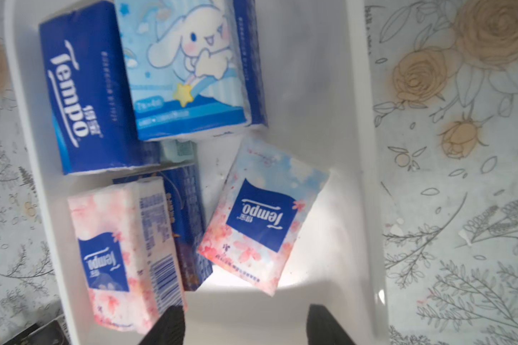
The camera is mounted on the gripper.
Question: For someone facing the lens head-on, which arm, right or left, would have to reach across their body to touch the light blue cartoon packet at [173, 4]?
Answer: Left.

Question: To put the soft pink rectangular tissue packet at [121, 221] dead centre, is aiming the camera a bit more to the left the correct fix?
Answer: Yes.

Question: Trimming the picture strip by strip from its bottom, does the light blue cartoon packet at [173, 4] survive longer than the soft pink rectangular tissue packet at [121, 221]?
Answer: Yes.

